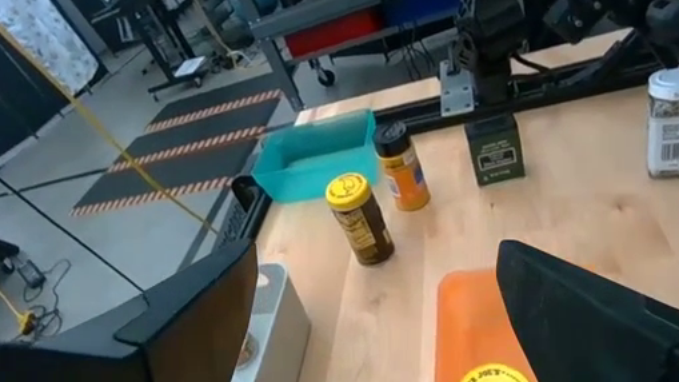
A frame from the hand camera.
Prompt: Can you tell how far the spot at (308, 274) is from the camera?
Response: about 54 centimeters

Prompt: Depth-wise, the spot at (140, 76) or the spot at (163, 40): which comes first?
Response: the spot at (163, 40)

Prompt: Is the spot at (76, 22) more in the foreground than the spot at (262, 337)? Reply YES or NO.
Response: NO

